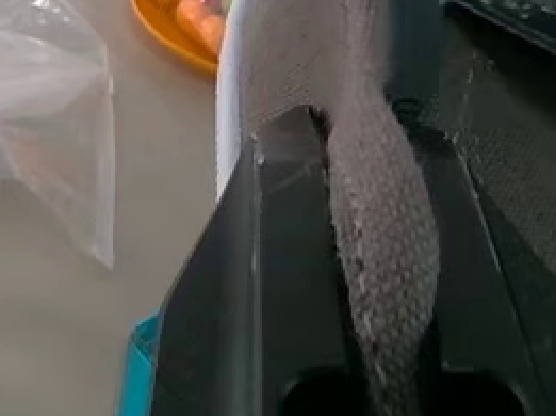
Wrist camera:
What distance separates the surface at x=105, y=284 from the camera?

Around 36.4 centimetres.

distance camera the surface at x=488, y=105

It's 10.5 centimetres away.

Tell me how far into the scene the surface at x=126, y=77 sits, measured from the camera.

Depth: 47.6 centimetres.

